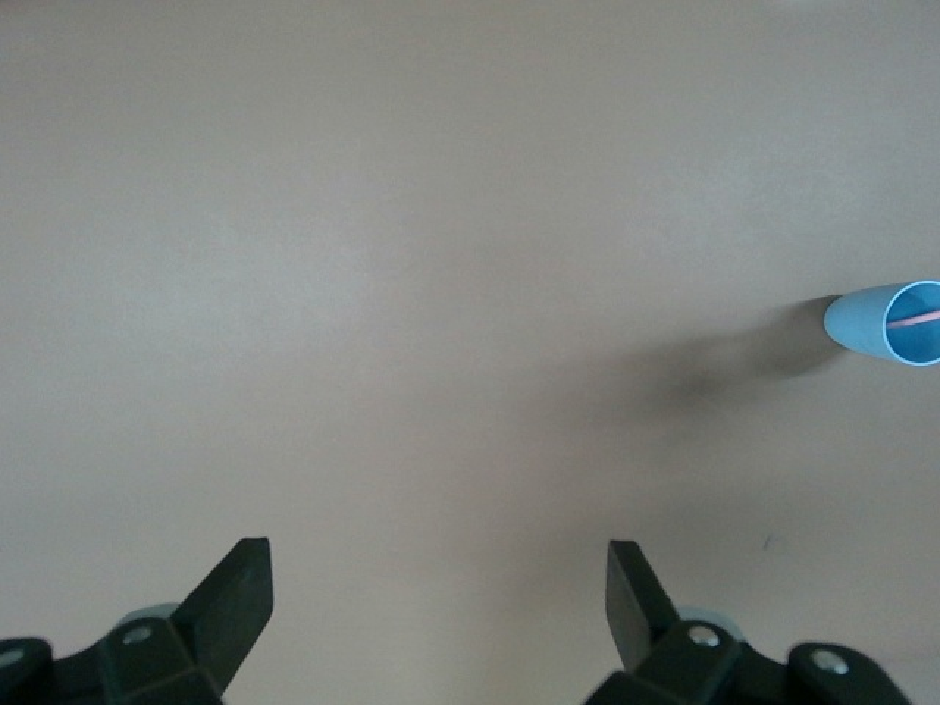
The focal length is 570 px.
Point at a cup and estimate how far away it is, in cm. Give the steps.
Position in the image: (883, 322)
Edges: (881, 287), (881, 357)
Apparent size = 357 − 287 = 70 px
Physical size ≈ 6.9 cm
Distance from the camera = focal length × physical size ÷ apparent size = 570 × 6.9 ÷ 70 = 56.2 cm
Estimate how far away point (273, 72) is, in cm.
57.2
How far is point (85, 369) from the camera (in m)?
0.59
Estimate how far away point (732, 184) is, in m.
0.60
